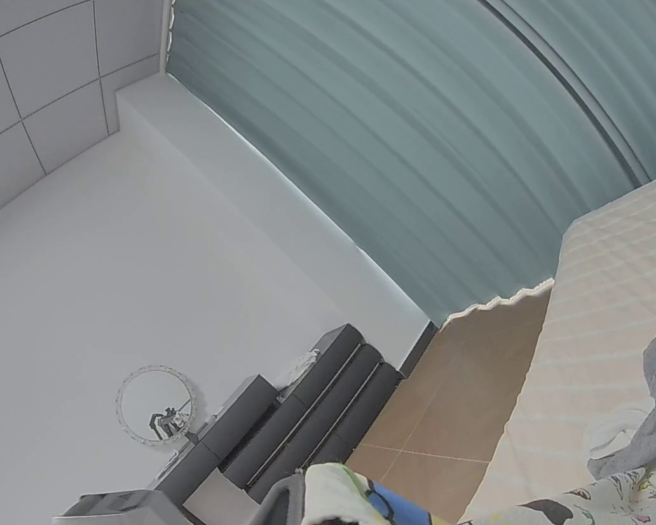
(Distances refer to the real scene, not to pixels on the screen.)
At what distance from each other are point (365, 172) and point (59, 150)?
221.9 centimetres

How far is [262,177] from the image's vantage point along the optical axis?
7.320 feet

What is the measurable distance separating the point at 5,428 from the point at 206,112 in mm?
2559

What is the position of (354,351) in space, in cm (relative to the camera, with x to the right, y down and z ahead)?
(17.5, 56.9, 206.2)

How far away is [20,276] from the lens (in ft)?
5.456

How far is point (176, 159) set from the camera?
83.68 inches

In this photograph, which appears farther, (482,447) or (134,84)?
(134,84)

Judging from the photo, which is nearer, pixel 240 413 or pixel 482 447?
pixel 482 447

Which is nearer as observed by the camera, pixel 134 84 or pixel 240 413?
pixel 240 413

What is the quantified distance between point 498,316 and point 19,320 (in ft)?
9.918

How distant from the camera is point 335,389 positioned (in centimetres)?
189.7

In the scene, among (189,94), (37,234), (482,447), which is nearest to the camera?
(482,447)

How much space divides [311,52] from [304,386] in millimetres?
1835

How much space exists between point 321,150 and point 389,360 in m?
1.406

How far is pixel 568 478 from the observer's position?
0.408 meters

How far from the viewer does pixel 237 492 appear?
1688 mm

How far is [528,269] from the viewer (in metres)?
1.610

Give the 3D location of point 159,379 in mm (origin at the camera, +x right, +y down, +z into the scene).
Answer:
(-1035, 706, 1780)

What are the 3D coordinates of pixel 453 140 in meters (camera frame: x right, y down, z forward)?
(0.584, -0.574, 1.469)

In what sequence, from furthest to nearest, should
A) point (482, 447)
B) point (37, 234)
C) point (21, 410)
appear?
point (37, 234) > point (21, 410) > point (482, 447)

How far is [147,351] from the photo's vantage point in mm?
1832

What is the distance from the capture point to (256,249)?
7.326ft

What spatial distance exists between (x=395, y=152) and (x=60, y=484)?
2719 mm
